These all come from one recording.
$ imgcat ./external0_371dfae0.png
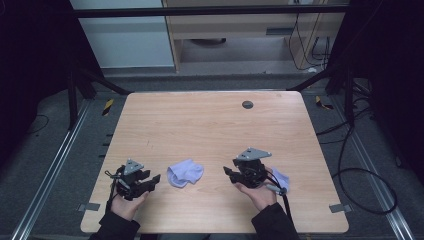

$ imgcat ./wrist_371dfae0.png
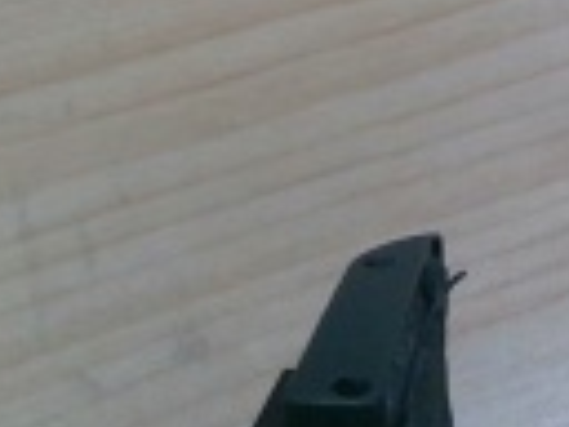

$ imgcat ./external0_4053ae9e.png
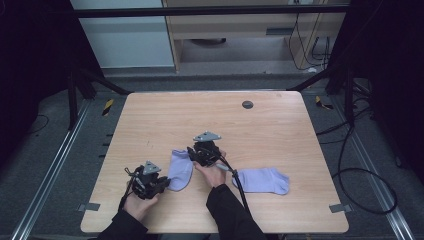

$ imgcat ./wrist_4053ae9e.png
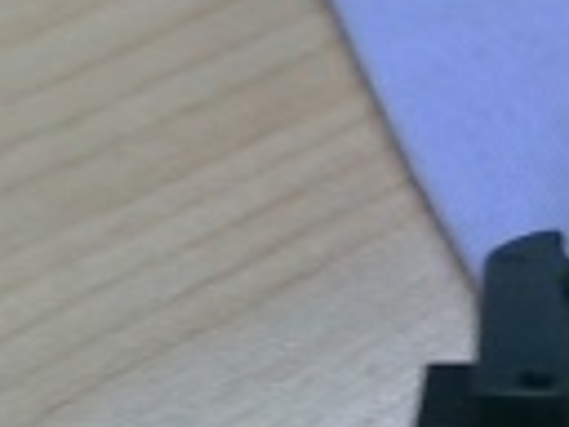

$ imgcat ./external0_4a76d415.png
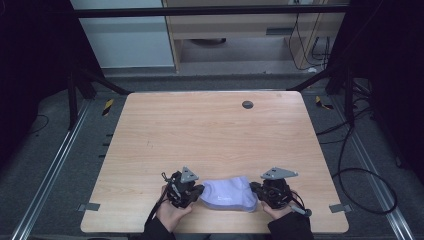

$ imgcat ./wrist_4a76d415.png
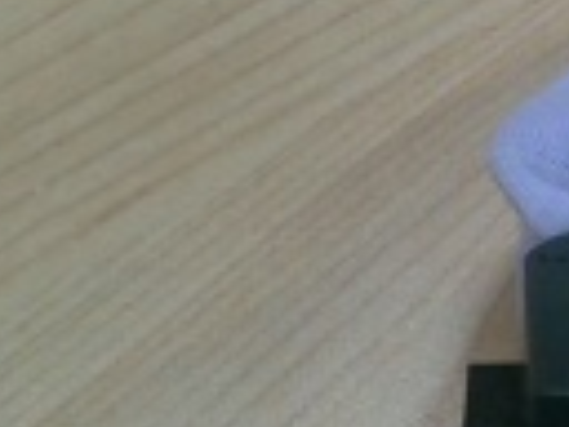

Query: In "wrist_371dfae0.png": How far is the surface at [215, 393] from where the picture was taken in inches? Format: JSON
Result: {"value_in": 6.1}
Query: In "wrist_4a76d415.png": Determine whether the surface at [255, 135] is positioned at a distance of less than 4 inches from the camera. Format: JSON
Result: {"value": false}
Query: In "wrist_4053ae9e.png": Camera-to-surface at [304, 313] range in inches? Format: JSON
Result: {"value_in": 4.9}
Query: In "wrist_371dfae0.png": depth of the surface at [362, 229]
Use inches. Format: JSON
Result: {"value_in": 6.5}
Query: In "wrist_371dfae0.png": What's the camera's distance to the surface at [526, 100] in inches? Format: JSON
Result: {"value_in": 6.9}
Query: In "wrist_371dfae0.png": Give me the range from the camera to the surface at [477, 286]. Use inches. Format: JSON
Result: {"value_in": 6.2}
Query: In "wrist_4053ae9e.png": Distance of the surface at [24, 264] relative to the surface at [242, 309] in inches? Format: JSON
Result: {"value_in": 1.1}
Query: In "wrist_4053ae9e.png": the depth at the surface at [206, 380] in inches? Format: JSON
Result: {"value_in": 4.9}
